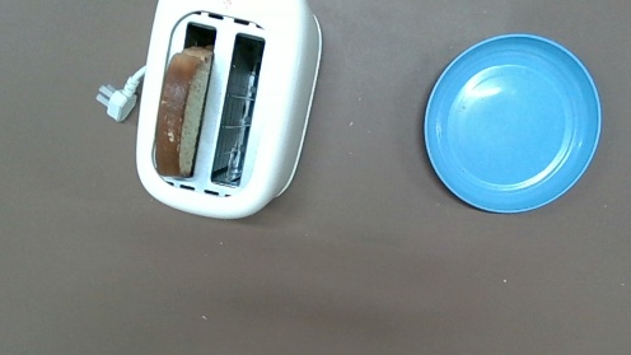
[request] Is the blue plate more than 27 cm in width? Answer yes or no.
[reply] No.
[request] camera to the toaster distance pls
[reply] Approximately 40.0 cm.
